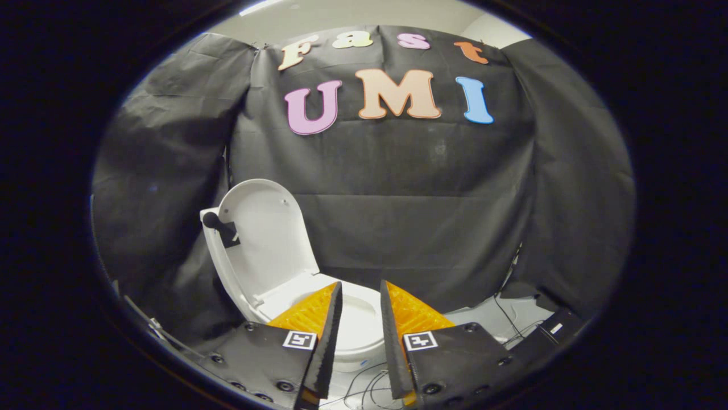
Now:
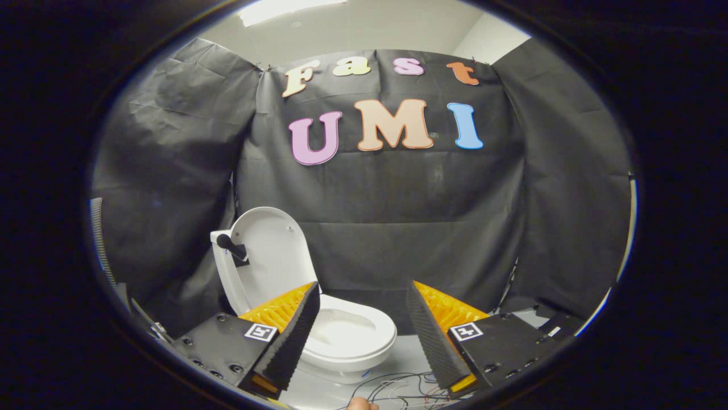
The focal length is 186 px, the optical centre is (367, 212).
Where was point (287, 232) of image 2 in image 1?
[282, 206]
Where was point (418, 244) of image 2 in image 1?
[421, 219]
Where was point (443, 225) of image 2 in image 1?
[448, 201]
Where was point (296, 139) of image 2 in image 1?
[292, 109]
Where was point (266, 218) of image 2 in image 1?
[259, 192]
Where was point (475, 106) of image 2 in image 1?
[484, 82]
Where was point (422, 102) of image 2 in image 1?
[428, 74]
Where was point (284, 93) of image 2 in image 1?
[280, 67]
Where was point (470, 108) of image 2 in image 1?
[479, 83]
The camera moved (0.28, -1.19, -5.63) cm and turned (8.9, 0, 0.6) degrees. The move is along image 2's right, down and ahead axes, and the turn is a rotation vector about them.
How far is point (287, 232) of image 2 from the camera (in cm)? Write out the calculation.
Match in image 1: (282, 206)
Lens distortion: small
With the camera's turn undone = (282, 206) rotated by (-8.9, 0, -0.6) degrees = (281, 236)
Shift in x = 281 - 287 = -6 px, too small to triangulate
Depth ≈ 65.2 cm
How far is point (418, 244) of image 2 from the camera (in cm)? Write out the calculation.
Match in image 1: (421, 219)
Lens distortion: small
With the camera's turn undone = (421, 219) rotated by (-8.9, 0, -0.6) degrees = (422, 248)
Shift in x = 422 - 418 = 4 px, too small to triangulate
Depth ≈ 82.9 cm
